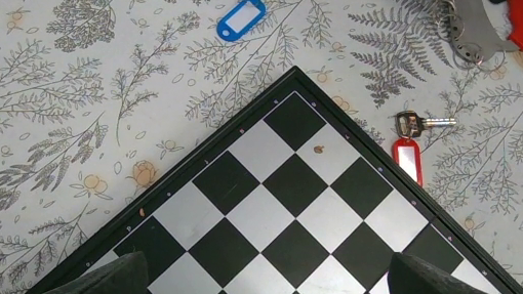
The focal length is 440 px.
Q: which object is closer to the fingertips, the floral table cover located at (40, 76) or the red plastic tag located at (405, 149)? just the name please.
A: The red plastic tag
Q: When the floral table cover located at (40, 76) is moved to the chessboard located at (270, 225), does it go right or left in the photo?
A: Right
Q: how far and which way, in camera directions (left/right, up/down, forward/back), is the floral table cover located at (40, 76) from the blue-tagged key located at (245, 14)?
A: Left: 15.7 cm; down: 6.1 cm; back: 3.1 cm
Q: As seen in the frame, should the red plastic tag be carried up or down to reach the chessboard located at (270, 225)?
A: Down
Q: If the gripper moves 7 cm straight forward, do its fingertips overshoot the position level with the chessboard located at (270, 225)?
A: No
